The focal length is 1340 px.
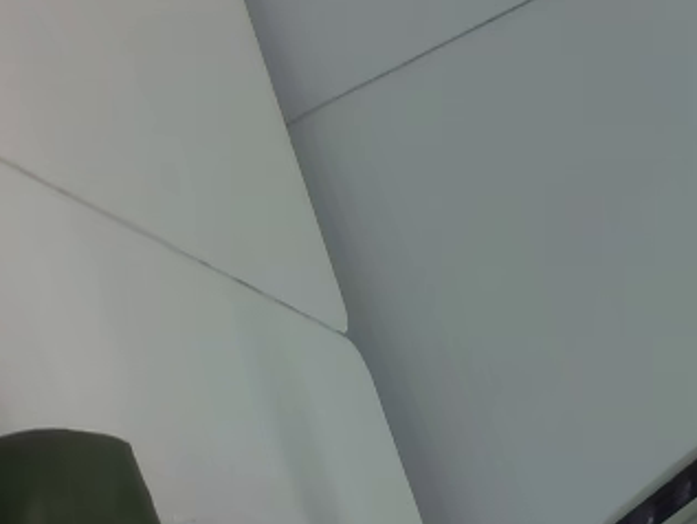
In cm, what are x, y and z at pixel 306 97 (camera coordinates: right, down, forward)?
(-3.1, -12.3, 101.4)

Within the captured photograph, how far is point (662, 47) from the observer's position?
91.2 centimetres

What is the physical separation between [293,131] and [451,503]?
1.002 feet

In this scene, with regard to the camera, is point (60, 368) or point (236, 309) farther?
point (236, 309)

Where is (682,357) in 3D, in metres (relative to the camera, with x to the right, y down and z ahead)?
(0.218, 0.063, 0.864)

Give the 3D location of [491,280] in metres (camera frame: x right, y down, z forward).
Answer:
(0.099, 0.013, 0.927)

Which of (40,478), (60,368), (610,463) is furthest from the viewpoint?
(610,463)

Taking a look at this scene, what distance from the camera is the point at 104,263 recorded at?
620 millimetres

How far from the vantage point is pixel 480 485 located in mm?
899

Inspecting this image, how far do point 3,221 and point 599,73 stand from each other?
1.643 ft

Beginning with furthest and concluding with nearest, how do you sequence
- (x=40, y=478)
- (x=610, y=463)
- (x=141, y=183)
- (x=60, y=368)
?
(x=610, y=463) > (x=141, y=183) > (x=60, y=368) > (x=40, y=478)

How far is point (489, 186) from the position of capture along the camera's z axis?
0.943 meters

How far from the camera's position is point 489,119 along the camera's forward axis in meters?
0.953

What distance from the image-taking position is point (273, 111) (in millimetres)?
991

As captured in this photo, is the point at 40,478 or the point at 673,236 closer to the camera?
the point at 40,478

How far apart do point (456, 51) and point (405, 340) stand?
21.3 centimetres

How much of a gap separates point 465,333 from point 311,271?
117 millimetres

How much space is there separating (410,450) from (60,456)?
567 mm

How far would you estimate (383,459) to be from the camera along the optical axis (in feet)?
2.843

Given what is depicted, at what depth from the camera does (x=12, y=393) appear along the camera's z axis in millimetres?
500

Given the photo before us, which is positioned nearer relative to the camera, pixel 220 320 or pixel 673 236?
pixel 220 320

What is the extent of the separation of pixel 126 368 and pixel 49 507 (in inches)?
9.21

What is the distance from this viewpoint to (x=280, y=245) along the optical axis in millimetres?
866
